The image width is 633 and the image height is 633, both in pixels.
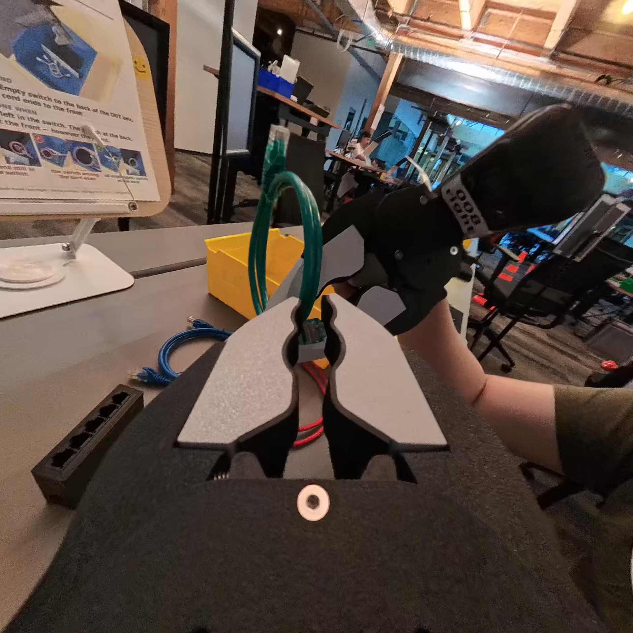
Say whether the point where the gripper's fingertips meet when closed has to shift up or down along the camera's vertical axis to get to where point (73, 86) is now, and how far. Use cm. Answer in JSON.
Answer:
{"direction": "up", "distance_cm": 25.3}

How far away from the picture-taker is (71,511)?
212 millimetres

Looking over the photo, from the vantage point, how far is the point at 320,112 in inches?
105.91

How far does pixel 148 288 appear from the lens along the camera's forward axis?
0.455m

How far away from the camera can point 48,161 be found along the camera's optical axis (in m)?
0.296

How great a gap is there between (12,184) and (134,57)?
0.747 feet

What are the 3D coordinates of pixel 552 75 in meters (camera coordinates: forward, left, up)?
(3.989, -3.543, 3.612)

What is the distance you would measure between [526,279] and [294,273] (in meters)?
2.090

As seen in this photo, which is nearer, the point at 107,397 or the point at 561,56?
the point at 107,397

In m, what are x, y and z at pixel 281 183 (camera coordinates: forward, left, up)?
(0.150, 0.020, 0.075)

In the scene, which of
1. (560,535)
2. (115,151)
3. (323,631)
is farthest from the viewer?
(560,535)

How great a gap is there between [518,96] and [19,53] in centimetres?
685.9

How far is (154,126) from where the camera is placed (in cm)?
38.3

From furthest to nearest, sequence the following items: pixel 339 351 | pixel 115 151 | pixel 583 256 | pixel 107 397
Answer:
pixel 583 256 → pixel 115 151 → pixel 107 397 → pixel 339 351

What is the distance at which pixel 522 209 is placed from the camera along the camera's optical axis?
12.1cm

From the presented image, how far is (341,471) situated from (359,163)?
4.480 meters

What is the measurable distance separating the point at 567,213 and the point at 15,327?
51.3 cm

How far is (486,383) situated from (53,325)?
0.586 metres

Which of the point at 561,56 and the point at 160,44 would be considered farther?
the point at 561,56

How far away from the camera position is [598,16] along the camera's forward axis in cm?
340.3

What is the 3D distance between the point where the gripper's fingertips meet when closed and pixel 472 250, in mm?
2078

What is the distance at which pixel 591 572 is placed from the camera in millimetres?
264

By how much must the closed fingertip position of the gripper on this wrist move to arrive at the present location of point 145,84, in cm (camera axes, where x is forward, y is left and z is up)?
(21.9, 23.3, 30.8)

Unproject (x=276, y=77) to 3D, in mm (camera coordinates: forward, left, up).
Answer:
(1946, 294, 1753)

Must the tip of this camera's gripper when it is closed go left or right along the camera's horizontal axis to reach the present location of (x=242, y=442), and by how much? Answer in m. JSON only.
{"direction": "left", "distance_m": 0.017}

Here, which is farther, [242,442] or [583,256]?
[583,256]

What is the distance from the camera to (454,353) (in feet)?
1.118
